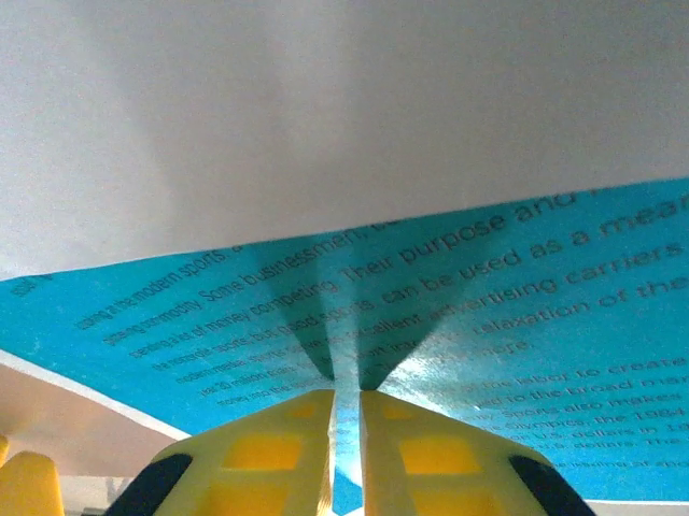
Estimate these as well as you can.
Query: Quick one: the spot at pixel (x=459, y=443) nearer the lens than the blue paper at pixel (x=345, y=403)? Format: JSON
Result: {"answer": true}
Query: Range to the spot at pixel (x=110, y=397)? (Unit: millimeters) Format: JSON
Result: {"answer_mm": 117}
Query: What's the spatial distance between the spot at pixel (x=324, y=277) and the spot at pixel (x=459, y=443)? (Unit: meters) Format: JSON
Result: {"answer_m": 0.036}
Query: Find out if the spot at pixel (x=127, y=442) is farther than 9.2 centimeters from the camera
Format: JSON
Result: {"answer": true}
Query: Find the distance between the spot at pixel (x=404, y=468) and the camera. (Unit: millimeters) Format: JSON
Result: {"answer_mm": 61}
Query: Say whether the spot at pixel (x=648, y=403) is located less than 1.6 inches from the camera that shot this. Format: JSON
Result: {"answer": false}
